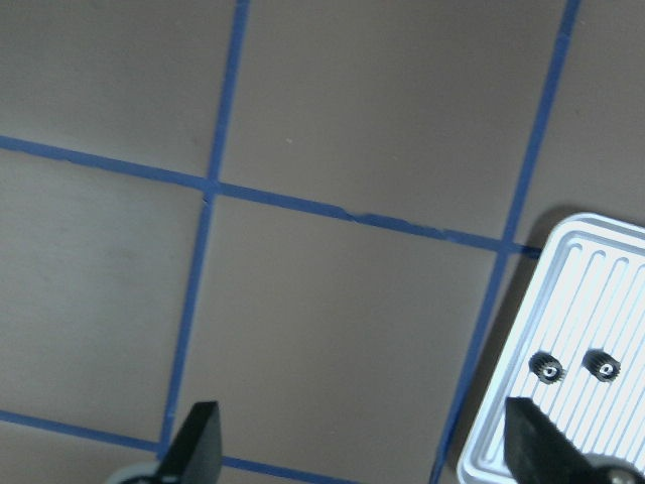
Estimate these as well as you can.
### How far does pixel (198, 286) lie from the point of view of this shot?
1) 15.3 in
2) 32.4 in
1

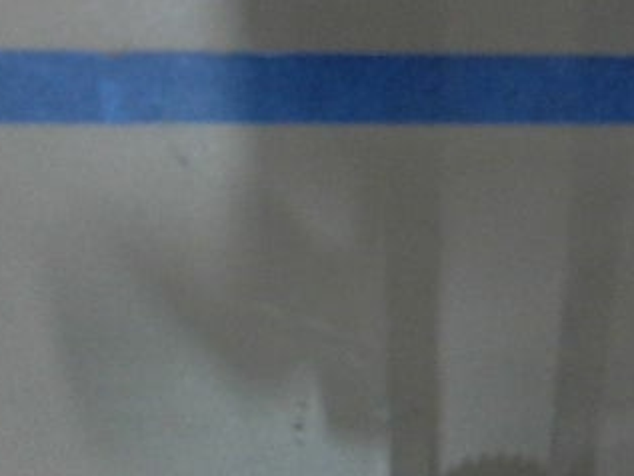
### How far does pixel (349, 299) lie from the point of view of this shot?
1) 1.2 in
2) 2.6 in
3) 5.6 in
3

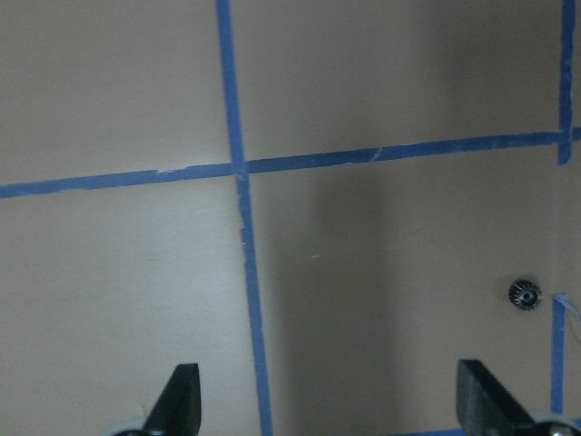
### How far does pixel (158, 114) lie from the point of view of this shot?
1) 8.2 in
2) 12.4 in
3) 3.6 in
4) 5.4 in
2

